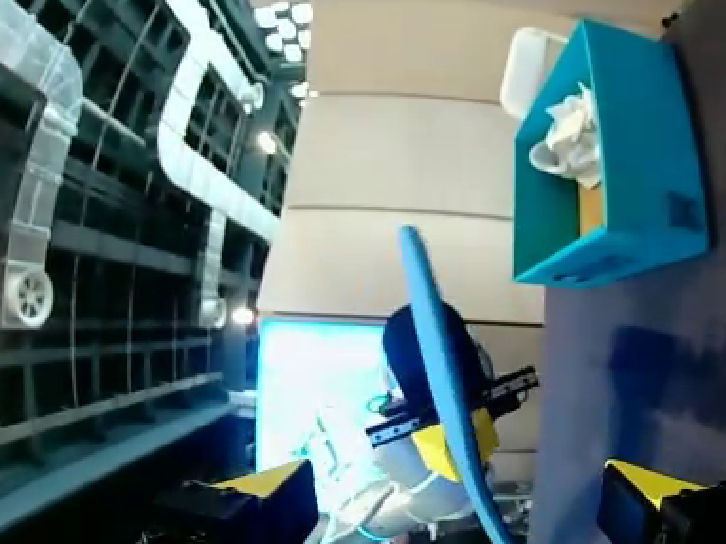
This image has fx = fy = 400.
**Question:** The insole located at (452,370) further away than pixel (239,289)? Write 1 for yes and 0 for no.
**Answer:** 0

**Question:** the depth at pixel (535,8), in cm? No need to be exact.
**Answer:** 134 cm

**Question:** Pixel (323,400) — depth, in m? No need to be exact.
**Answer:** 1.82 m

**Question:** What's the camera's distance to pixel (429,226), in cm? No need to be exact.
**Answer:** 222 cm

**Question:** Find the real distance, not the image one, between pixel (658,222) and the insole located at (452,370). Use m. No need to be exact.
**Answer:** 0.32 m

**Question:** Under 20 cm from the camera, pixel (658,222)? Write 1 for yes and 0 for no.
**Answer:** 0

